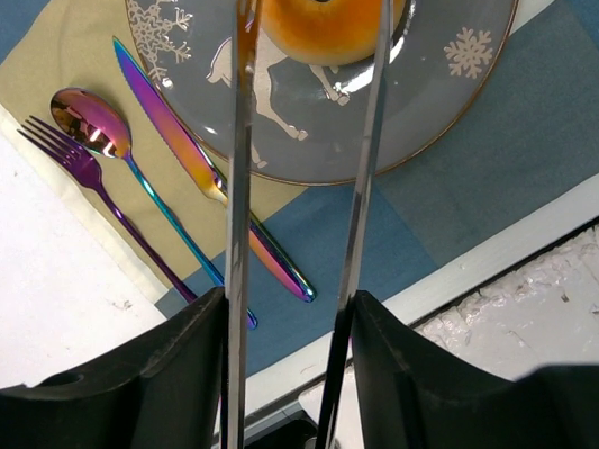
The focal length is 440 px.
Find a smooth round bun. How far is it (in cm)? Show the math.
Location: (333, 32)
Edge pixels: (263, 18), (379, 18)
Apparent size = 379 - 263 = 116 px
Physical size ≈ 5.8 cm
Distance from the camera = focal length × physical size / apparent size = 440 × 5.8 / 116 = 22.0 cm
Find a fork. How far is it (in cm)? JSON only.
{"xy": [56, 144], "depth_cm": 30.8}
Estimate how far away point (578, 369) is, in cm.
3.4
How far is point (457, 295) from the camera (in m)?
0.301
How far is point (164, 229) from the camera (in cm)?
32.2
